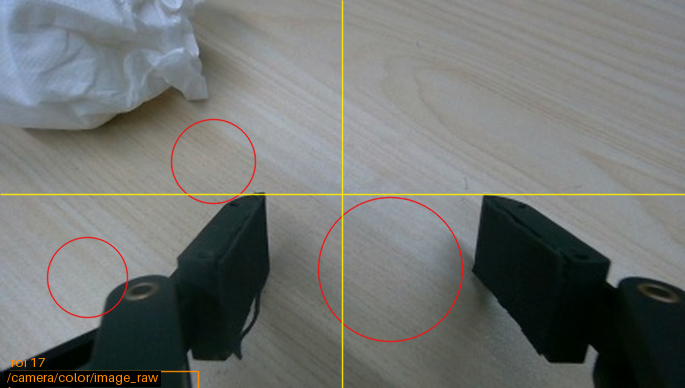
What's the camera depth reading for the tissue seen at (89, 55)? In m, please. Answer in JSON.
{"answer_m": 0.10}
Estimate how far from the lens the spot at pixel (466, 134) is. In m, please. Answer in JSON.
{"answer_m": 0.13}
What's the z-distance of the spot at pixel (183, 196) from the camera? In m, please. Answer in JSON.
{"answer_m": 0.12}
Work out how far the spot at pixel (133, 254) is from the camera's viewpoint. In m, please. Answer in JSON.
{"answer_m": 0.11}
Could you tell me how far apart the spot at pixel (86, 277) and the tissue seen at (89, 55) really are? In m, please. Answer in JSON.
{"answer_m": 0.07}
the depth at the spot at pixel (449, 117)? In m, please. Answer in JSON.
{"answer_m": 0.13}
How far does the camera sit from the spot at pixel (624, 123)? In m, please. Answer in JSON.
{"answer_m": 0.13}
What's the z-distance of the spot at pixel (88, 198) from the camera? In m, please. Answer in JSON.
{"answer_m": 0.12}
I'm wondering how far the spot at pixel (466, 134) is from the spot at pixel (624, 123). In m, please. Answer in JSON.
{"answer_m": 0.06}
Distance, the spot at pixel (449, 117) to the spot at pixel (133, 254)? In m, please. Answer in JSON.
{"answer_m": 0.12}
